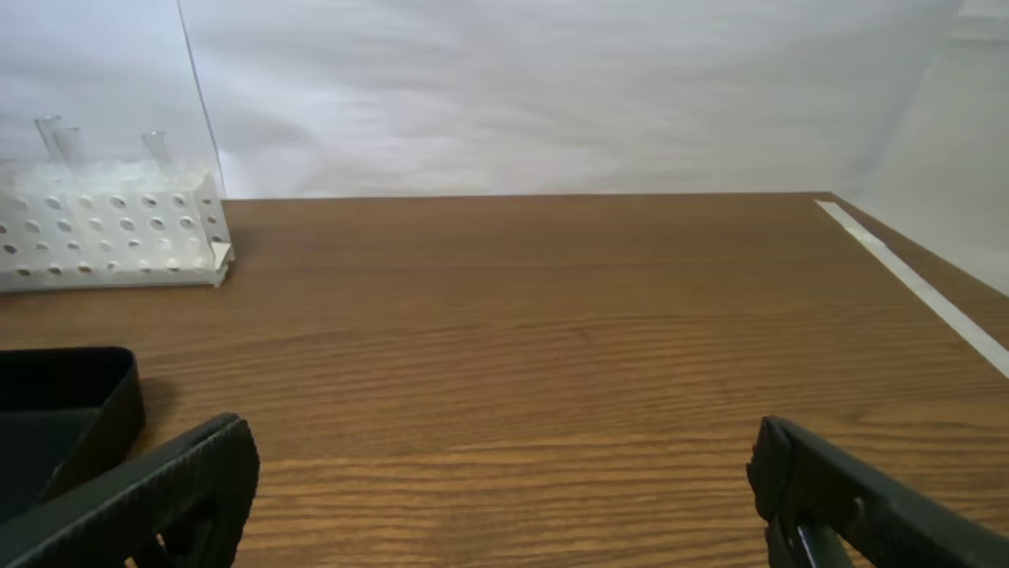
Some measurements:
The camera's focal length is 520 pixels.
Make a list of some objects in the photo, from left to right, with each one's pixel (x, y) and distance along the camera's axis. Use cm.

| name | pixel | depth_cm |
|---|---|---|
| clear test tube | [46, 125] | 38.1 |
| black plastic tray | [68, 417] | 31.4 |
| clear test tube | [68, 142] | 39.0 |
| white test tube rack | [73, 221] | 39.1 |

